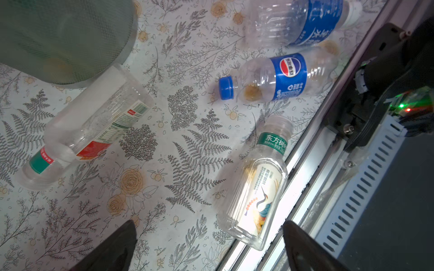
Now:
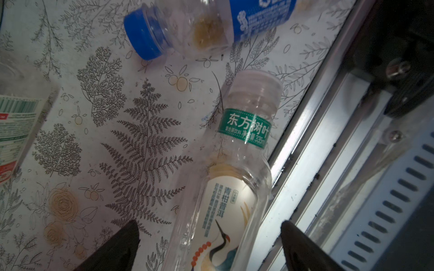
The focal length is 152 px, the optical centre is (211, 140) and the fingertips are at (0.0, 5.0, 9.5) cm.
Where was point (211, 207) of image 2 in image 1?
[259, 179]
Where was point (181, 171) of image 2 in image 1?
[224, 168]
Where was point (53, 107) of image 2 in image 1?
[145, 113]
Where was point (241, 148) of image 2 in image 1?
[274, 152]
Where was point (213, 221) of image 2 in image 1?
[259, 186]
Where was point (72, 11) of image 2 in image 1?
[174, 64]
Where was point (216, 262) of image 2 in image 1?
[260, 209]
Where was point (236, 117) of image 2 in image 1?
[271, 136]
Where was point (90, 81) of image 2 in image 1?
[175, 103]
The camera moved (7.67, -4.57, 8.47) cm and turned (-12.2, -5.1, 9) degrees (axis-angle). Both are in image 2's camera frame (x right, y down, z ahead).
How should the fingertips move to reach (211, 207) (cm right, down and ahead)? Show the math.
Match in image 1: (259, 179)
Lens distortion: small
With the camera's turn undone = (259, 179) rotated by (12.2, 5.1, -9) degrees = (276, 138)
Parallax in y = 138 - 207 = -69 px
Pixels from centre = 138 - 140 = -2 px
Depth = (focal length × move down - pixels from centre × move ahead) / parallax = (152 × (-4.57) - (-2) × 8.47) / (-69) = (-694.64 - (-16.94)) / (-69) = -677.7 / (-69) = 9.8 cm
Right of the camera ≈ 0.0 cm
Down from the camera ≈ 4.1 cm
From the fingertips = (right, down, depth) - fingertips = (0.0, 4.1, 9.8) - (0.0, 5.0, 9.5) = (0.0, -0.9, 0.3) cm
If I closed now, would that point be between the fingertips? maybe
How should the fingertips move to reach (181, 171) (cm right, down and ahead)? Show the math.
Match in image 1: (224, 168)
Lens distortion: small
With the camera's turn undone = (224, 168) rotated by (12.2, 5.1, -9) degrees = (239, 132)
Parallax in x = 239 - 181 = 58 px
Pixels from centre = 239 - 211 = 28 px
Depth = (focal length × move right - pixels from centre × move ahead) / parallax = (152 × 7.67 - 28 × 8.47) / 58 = (1165.84 - 237.16) / 58 = 928.68 / 58 = 16.0 cm
Right of the camera ≈ -3.3 cm
Down from the camera ≈ 3.0 cm
From the fingertips = (right, down, depth) - fingertips = (-3.3, 3.0, 16.0) - (0.0, 5.0, 9.5) = (-3.3, -2.0, 6.5) cm
If I closed now, would that point be between the fingertips? no
